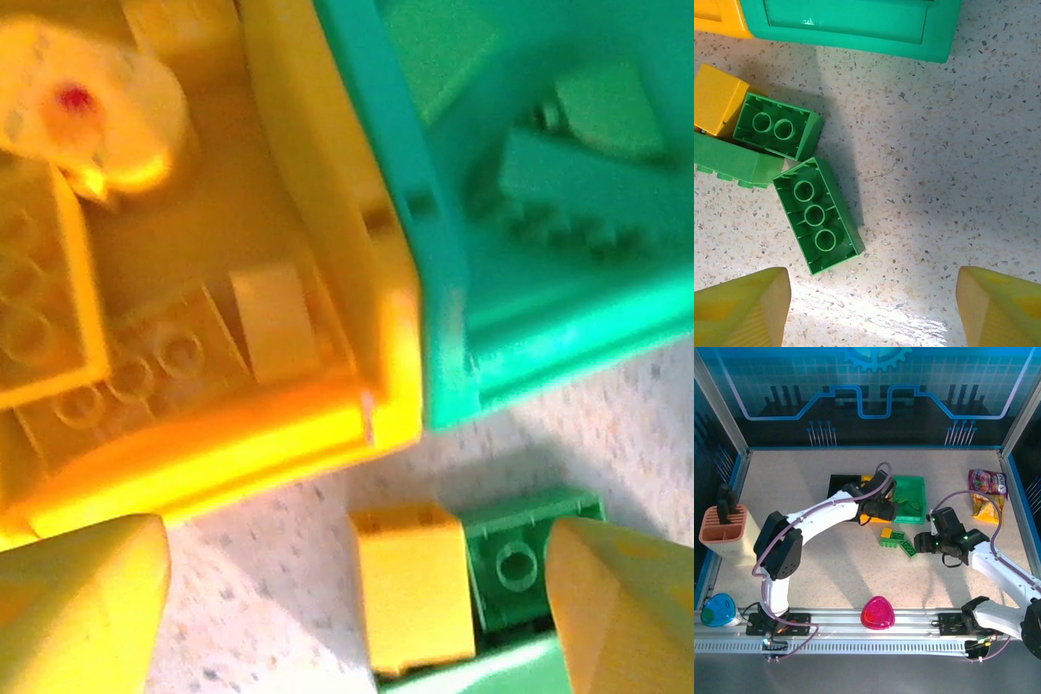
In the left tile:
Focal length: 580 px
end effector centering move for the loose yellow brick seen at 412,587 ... right by 2cm / down by 7cm
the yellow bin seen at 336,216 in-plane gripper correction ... left by 1cm / up by 3cm
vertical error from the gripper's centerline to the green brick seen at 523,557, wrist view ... down by 7cm
